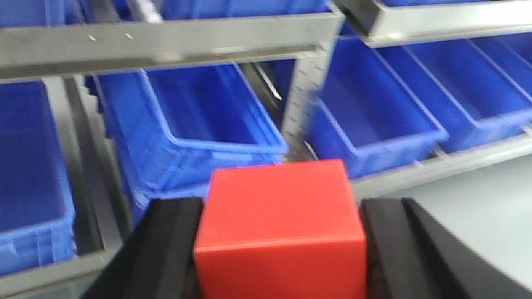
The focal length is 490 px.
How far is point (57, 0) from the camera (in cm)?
72.2
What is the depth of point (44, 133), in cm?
124.4
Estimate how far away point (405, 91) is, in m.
1.504
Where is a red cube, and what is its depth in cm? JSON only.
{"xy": [280, 249], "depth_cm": 9.0}
